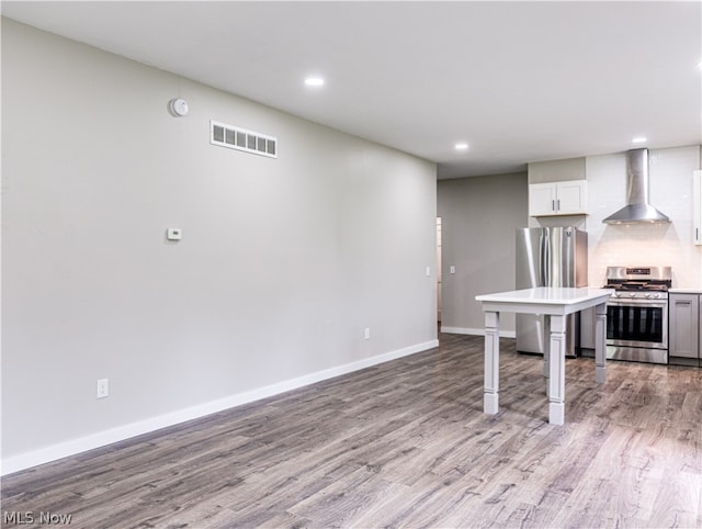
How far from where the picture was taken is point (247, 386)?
170 inches

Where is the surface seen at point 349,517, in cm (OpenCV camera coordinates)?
(-1, 118, 236)

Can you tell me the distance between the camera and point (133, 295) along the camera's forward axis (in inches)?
137

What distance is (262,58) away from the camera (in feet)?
11.4

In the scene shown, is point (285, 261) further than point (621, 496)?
Yes

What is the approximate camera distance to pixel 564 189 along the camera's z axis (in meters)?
6.70

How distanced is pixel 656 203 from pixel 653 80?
9.35ft

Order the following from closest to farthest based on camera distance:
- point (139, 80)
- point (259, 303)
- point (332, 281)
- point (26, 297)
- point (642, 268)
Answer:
point (26, 297) < point (139, 80) < point (259, 303) < point (332, 281) < point (642, 268)

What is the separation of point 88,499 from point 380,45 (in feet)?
10.1

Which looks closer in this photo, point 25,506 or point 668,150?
point 25,506

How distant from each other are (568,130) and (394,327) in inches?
116

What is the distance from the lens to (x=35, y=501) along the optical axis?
8.27 ft

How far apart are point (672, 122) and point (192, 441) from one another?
5.23m

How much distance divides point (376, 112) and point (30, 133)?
283cm

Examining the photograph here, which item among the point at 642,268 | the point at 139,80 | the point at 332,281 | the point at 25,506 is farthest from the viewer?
the point at 642,268

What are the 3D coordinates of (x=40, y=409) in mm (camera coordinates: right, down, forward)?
(-1826, 854, 2984)

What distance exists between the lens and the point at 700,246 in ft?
19.7

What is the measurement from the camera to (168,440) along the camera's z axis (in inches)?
133

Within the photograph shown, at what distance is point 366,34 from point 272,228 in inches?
78.7

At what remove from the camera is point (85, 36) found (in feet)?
10.3

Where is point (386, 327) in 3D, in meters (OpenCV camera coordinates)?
(0.43, 0.76, 6.14)

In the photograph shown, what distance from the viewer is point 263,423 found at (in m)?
3.76

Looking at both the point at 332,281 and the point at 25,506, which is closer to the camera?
the point at 25,506
